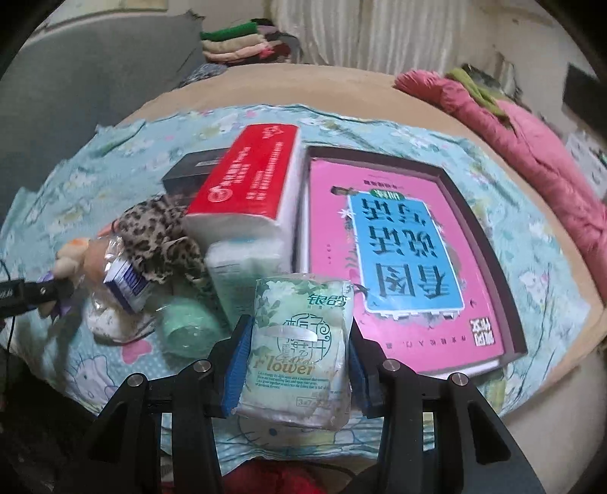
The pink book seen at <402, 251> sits nine inches from the camera.
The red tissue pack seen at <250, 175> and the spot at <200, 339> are five inches apart.
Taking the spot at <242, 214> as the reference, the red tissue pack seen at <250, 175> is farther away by one inch.
